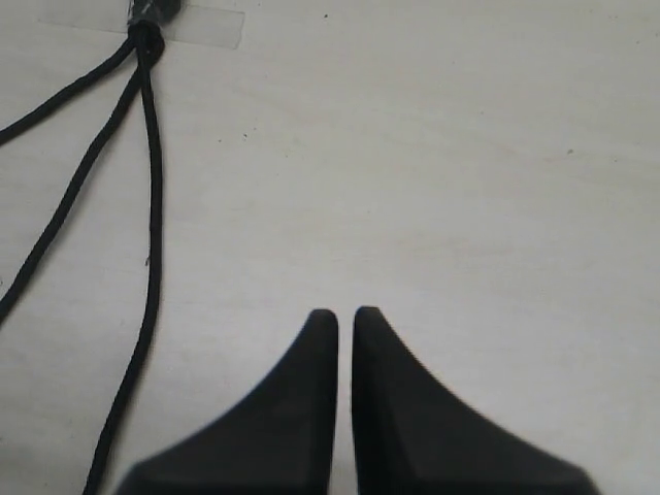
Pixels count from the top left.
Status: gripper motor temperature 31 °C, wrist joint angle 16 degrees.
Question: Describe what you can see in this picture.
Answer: Black cords, gathered together near a strip of clear tape at the top left, spread across a pale surface, with the two dark fingers of my gripper at the bottom.

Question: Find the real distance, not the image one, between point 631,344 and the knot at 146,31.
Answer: 0.346 meters

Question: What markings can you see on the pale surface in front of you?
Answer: It has a few small dark specks scattered across it.

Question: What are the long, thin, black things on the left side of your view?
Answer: They are black cords.

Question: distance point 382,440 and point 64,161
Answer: 0.312 meters

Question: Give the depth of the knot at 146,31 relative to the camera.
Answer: 0.337 meters

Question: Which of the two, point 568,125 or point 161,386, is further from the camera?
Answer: point 568,125

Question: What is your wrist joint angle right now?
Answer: My wrist joint angle is 16 degrees.

